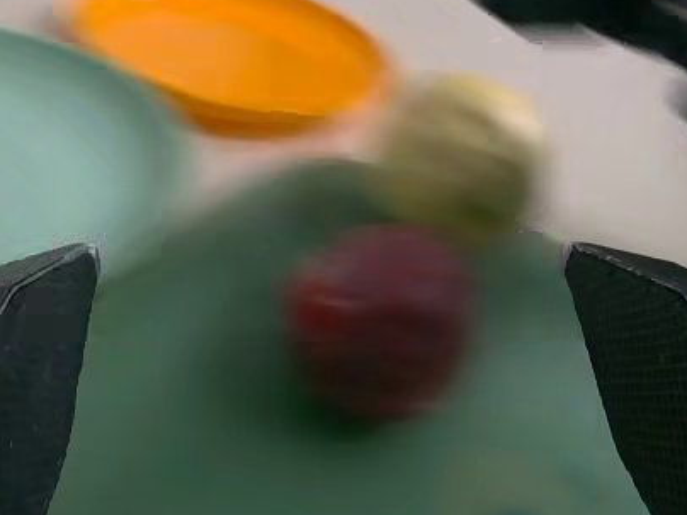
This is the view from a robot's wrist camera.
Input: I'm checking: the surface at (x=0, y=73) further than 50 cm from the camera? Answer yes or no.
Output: no
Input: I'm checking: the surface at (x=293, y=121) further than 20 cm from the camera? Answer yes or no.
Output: yes
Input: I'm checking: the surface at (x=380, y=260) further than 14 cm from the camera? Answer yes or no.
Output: yes
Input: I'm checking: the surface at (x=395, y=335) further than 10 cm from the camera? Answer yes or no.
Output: yes
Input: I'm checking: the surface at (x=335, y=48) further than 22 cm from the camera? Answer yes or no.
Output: yes
